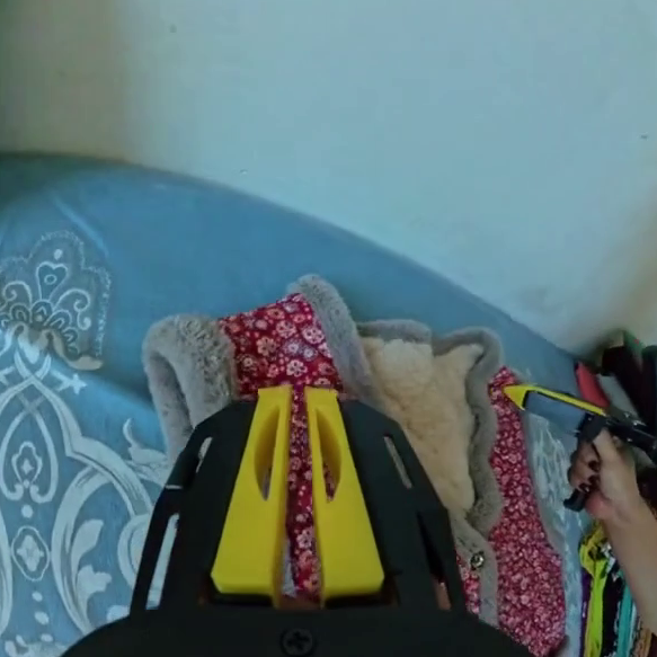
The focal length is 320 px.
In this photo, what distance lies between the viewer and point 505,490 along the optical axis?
0.290 meters

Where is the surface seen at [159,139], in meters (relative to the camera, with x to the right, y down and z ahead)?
(-0.159, -0.198, 0.265)

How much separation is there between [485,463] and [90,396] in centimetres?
34.4

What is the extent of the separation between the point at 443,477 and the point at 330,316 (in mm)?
173

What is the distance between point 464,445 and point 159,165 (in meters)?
0.422

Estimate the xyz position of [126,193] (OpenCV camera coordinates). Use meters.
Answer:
(-0.181, -0.137, 0.251)

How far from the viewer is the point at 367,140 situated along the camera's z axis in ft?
1.024

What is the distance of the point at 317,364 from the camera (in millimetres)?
209

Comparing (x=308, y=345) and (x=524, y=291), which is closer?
(x=308, y=345)

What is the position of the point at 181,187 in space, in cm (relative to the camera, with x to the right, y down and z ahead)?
(-14.3, -15.0, 29.1)

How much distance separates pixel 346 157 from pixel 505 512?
1.366 feet

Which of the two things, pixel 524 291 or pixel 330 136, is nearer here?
pixel 330 136

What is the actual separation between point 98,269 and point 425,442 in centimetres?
30.1

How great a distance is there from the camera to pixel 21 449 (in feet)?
0.389

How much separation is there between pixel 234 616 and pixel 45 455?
172mm

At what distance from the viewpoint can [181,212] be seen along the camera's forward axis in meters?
0.273

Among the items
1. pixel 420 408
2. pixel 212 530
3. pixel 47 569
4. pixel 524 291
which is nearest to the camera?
pixel 212 530

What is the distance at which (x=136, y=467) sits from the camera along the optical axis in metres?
0.153

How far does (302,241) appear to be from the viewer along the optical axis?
344mm

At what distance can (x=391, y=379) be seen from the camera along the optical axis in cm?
26.7

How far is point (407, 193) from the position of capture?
372mm

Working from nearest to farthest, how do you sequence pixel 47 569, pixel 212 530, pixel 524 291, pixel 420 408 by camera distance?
pixel 212 530 < pixel 47 569 < pixel 420 408 < pixel 524 291

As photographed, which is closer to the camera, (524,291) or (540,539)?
(540,539)
